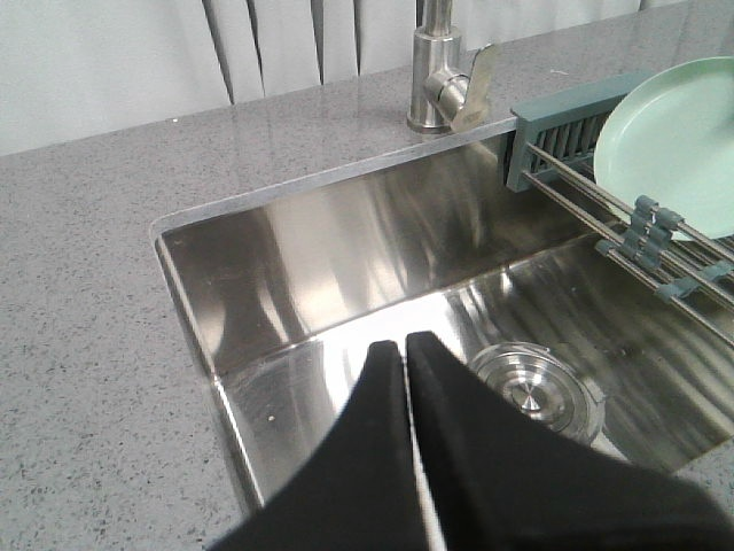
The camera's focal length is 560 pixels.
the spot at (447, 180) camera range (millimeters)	591
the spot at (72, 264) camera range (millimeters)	412
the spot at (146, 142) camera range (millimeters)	532
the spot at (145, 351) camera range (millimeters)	350
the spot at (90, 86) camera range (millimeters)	580
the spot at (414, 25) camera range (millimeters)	675
